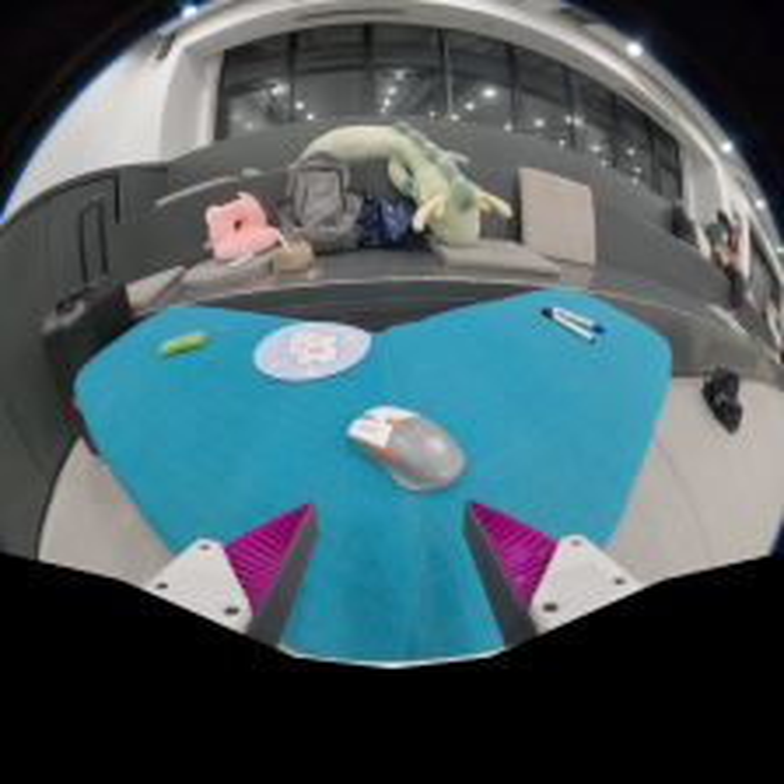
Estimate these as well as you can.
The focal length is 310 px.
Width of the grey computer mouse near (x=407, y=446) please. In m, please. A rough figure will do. 0.06
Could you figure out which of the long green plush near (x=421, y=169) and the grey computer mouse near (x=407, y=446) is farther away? long green plush
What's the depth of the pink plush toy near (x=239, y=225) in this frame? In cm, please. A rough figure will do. 106
